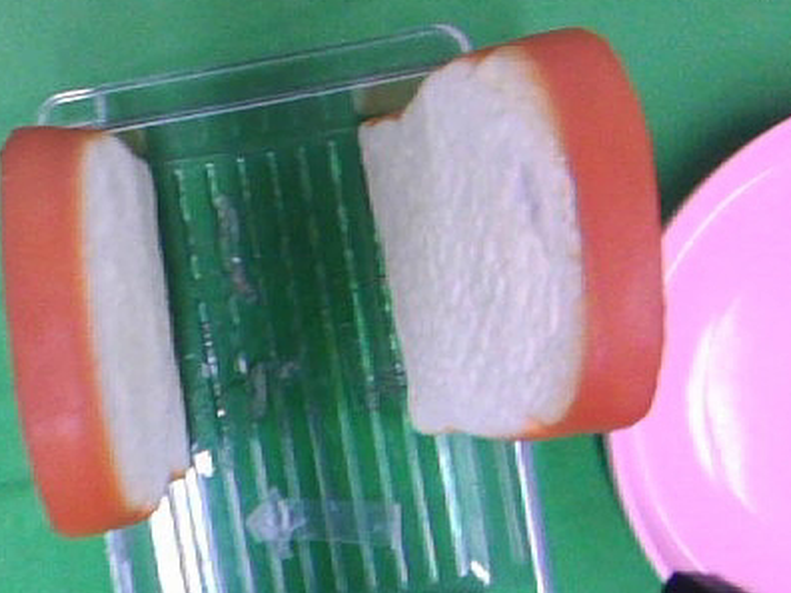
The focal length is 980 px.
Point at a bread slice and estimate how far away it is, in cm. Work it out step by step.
Location: (512, 178)
Opposite edges: (487, 48), (558, 434)
Apparent size = √((558 - 487)² + (434 - 48)²) = 392 px
Real size ≈ 9.7 cm
Depth = focal length × real size / apparent size = 980 × 9.7 / 392 = 24.2 cm
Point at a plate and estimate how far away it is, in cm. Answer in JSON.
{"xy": [756, 474], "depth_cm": 35.5}
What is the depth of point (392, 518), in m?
0.356
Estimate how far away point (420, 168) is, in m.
0.288
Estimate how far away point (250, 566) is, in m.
0.356
